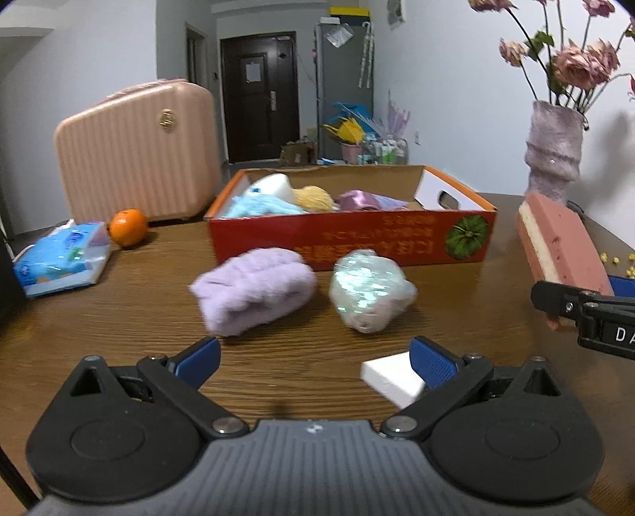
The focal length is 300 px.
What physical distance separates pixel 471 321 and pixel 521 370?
188mm

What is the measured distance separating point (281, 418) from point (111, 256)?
1.220 ft

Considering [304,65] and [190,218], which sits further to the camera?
[304,65]

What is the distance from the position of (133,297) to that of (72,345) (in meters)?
0.095

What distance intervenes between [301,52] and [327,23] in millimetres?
1784

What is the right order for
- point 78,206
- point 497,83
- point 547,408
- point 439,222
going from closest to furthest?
point 547,408, point 439,222, point 78,206, point 497,83

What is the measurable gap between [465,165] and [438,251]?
112.0 centimetres

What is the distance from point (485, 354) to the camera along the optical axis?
212 millimetres

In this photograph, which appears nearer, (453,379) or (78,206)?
(453,379)

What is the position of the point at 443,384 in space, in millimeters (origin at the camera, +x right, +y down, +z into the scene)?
(37, 35, 77)

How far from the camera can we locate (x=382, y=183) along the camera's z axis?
0.503 m

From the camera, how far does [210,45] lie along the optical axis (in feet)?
10.339

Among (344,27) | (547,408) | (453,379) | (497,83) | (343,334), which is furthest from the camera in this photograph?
(344,27)

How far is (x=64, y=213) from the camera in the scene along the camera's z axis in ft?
8.057

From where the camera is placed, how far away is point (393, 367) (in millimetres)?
186

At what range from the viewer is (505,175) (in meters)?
0.907

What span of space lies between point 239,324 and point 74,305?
0.240 m

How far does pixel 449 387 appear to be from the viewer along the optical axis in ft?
0.245

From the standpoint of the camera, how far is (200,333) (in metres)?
0.246

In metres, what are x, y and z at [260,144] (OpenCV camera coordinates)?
(-0.885, -1.936, 4.422)

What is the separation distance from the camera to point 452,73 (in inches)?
43.99

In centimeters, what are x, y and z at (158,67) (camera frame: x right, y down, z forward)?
(-140.7, -177.3, 193.9)

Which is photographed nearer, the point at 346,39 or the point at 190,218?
the point at 190,218
